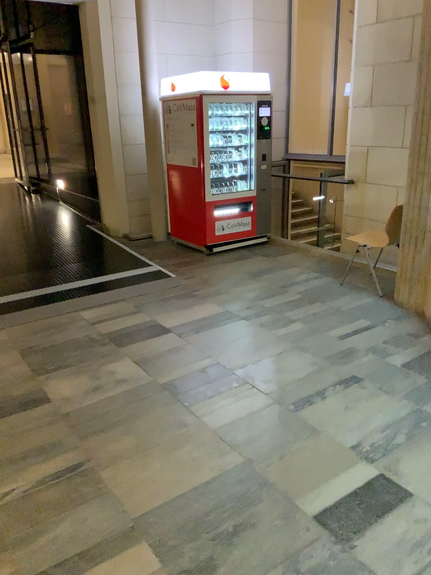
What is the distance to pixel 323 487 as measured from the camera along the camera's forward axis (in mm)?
2111

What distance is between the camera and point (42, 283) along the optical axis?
4781mm

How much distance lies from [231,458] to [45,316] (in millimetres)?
2399

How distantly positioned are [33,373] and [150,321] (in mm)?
1068

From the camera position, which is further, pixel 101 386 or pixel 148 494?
pixel 101 386

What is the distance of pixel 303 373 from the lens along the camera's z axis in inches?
121

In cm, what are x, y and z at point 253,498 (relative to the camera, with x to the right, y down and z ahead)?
(17, 94, 206)

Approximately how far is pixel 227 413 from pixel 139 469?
0.62 meters

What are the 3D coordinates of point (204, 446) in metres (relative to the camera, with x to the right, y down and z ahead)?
(-0.05, 0.84, 2.41)

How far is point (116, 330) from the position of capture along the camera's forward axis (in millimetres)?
3801

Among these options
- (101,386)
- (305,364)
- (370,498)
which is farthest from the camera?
(305,364)

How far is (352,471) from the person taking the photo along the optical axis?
220 centimetres

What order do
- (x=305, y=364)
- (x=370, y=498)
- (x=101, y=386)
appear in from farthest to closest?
(x=305, y=364) → (x=101, y=386) → (x=370, y=498)

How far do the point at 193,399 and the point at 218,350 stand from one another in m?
0.65

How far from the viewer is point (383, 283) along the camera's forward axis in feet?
15.0

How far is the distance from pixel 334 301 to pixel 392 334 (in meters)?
0.75

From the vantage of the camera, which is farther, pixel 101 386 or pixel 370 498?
pixel 101 386

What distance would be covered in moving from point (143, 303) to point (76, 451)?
205cm

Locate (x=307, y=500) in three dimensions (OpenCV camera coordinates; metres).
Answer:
(0.40, 0.94, 2.04)

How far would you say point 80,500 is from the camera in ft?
6.83

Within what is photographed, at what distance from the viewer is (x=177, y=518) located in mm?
1968

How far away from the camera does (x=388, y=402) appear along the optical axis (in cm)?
272
